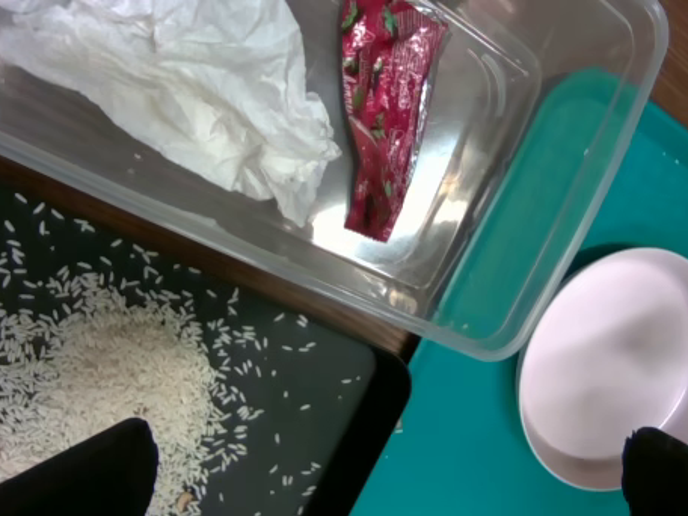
To line up with the bowl seen at (623, 359), the gripper must shift right.
In the end effector frame, the vertical misalignment between the approach axis and the white tissue seen at (187, 67) is 6 centimetres up.
Relative to the end effector, the white tissue seen at (187, 67) falls on the left.
For the fingertips to be even with the white tissue seen at (187, 67), the arm must advance 18 centimetres.
